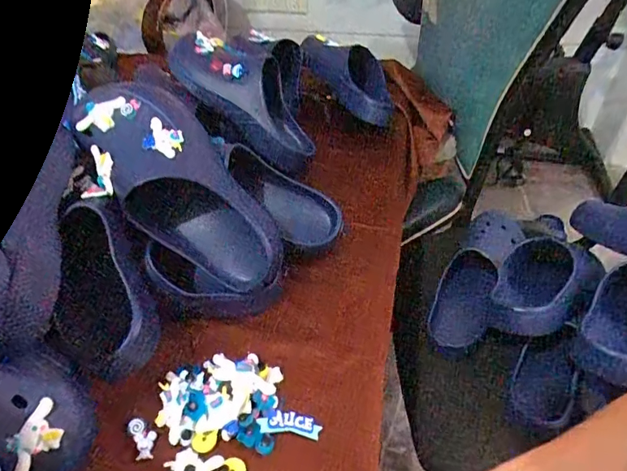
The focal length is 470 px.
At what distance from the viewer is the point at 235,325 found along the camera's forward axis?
55.2 centimetres

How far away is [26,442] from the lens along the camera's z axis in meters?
0.396

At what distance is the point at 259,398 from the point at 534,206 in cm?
160.8

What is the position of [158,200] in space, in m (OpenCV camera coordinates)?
(-0.172, -0.038, 0.518)

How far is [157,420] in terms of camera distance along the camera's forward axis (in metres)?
0.482

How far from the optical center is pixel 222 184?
0.530 m

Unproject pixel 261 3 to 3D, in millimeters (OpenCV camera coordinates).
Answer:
(-252, -1116, 2246)

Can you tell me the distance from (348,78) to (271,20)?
5.344ft

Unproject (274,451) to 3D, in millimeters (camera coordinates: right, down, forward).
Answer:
(-39, 212, 459)

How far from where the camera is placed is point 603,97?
1.907 metres

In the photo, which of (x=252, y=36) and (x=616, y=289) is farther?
(x=252, y=36)

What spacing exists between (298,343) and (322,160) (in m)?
0.579

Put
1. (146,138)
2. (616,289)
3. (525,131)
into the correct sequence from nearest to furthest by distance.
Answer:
(146,138) < (616,289) < (525,131)

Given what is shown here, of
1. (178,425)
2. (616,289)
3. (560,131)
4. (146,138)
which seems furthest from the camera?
(560,131)

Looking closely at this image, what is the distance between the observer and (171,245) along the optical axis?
21.11 inches

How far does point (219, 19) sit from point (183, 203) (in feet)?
5.076

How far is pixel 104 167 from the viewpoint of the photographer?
1.733 feet

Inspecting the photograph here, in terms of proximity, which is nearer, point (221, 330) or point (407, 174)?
point (221, 330)

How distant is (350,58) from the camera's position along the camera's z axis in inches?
34.59

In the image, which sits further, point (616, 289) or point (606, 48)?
point (606, 48)

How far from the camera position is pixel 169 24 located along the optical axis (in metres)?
1.683

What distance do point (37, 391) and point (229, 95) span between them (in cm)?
52.0

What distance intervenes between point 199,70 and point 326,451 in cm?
60.8
